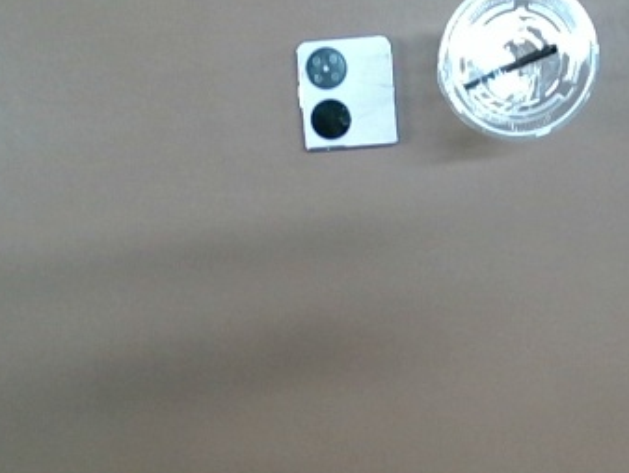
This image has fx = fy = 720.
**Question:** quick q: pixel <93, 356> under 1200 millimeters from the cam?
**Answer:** Yes

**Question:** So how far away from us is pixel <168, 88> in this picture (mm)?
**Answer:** 597 millimeters

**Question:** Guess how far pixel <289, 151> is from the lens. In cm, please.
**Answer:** 59.4 centimeters

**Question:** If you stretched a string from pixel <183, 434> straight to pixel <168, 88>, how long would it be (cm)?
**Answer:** 29.7 centimeters

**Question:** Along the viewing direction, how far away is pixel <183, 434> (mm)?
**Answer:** 646 millimeters

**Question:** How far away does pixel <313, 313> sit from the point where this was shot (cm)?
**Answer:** 61.4 centimeters

